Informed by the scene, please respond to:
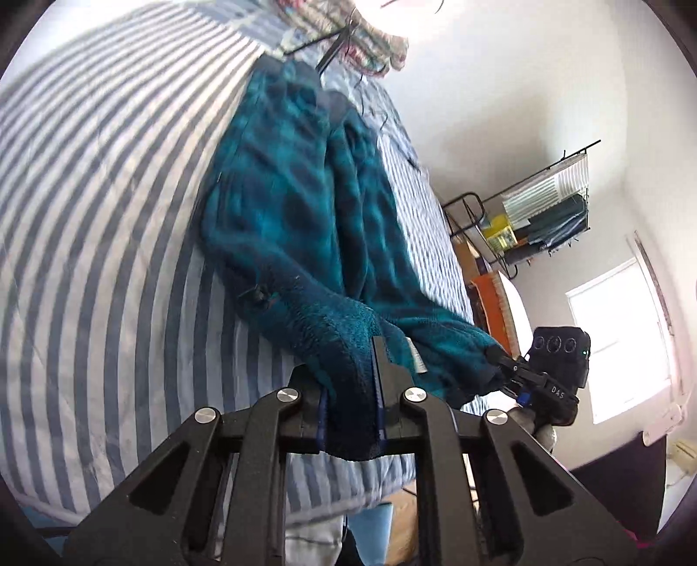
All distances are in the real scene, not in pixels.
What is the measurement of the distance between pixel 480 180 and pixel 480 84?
1036 mm

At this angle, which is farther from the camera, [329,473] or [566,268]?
[566,268]

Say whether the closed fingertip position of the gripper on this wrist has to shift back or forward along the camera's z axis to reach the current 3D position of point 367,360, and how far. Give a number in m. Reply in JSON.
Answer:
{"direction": "back", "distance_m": 0.034}

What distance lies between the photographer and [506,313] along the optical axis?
1.76 metres

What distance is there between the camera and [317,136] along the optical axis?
31.8 cm

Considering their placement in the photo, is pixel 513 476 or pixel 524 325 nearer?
pixel 513 476

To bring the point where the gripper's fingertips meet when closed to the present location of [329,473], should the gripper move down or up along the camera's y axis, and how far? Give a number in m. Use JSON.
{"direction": "down", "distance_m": 0.157}

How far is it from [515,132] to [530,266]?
6.839ft

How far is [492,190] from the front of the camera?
7.843 ft

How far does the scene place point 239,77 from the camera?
32.6cm

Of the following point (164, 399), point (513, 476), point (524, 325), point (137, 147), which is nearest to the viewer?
point (513, 476)

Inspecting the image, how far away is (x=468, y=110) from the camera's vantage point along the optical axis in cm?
163.8

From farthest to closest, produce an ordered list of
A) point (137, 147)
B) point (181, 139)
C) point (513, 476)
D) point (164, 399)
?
point (181, 139), point (137, 147), point (164, 399), point (513, 476)

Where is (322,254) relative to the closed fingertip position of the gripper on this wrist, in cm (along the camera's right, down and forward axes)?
(-2.3, -5.5, 11.1)

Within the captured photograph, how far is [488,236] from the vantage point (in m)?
2.41

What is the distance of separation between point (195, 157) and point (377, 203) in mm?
265

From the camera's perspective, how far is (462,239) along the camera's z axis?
2357 millimetres

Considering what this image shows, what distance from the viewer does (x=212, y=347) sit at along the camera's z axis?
7.19 inches

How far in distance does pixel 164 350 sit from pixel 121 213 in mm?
115

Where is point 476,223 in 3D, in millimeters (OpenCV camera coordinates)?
(1095, -462, 2067)

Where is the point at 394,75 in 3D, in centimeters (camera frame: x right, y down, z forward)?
(30.7, -135.2, 140.6)

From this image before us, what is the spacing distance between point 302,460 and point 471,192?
98.64 inches

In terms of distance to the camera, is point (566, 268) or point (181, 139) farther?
point (566, 268)

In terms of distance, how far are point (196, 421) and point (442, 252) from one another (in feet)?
2.36

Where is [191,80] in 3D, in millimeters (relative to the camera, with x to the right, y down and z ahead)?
(-214, -270, 245)

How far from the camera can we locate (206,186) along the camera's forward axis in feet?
0.73

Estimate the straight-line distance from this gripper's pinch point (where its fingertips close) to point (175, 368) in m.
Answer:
0.13
